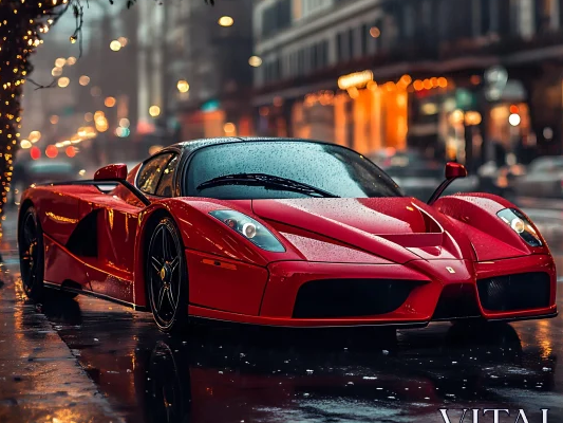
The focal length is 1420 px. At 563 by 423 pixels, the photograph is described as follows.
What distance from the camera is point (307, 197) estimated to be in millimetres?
8756

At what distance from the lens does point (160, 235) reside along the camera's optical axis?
865cm

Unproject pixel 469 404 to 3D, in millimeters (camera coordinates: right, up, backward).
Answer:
(836, -857, -6327)

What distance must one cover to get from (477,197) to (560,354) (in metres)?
1.52

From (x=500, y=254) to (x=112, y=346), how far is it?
229 cm

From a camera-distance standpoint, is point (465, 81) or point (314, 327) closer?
point (314, 327)

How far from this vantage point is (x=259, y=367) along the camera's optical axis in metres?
7.44

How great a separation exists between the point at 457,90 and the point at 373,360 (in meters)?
49.6

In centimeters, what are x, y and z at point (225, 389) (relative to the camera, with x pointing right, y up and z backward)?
(-26, -84, -674)

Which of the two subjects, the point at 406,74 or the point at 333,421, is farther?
the point at 406,74

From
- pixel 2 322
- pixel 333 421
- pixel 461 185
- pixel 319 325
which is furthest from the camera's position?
pixel 461 185

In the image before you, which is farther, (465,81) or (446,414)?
(465,81)

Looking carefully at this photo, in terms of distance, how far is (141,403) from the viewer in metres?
6.34

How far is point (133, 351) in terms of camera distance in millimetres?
7995

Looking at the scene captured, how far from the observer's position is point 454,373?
7.22m

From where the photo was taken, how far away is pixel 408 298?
768cm

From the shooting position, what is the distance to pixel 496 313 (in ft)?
26.1

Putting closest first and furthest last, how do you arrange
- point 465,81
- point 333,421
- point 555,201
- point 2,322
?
1. point 333,421
2. point 2,322
3. point 555,201
4. point 465,81

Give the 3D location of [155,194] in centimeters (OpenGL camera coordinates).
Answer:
(-82, 11, -935)

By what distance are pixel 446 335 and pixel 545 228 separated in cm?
1536

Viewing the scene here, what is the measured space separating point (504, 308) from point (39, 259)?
4.07m

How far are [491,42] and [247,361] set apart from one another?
1851 inches

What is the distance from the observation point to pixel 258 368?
7.40 metres
